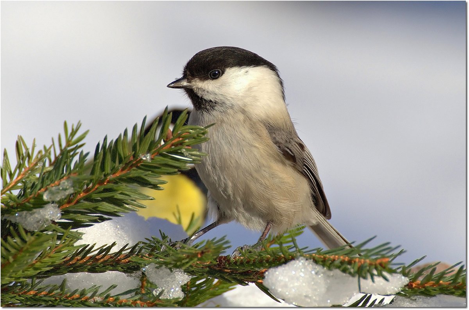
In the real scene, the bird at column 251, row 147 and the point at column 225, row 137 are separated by 0.9 cm, point to point.
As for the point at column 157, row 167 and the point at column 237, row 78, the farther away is the point at column 237, row 78.
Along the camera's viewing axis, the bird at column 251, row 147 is 17.7 cm out.
